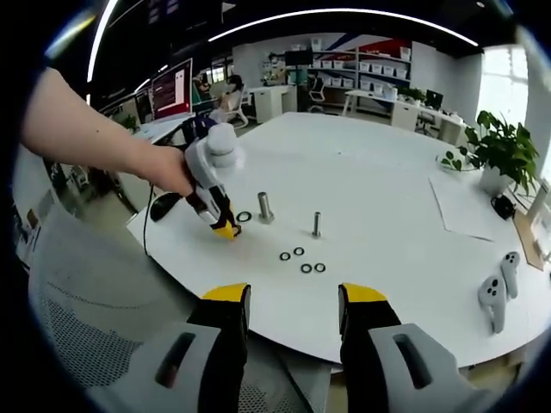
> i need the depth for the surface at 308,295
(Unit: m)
0.260 m
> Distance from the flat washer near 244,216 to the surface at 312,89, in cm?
490.7 cm
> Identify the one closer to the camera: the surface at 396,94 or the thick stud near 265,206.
the thick stud near 265,206
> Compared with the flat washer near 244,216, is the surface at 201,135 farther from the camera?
no
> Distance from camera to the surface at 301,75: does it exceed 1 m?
yes
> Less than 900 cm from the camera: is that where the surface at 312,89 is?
yes
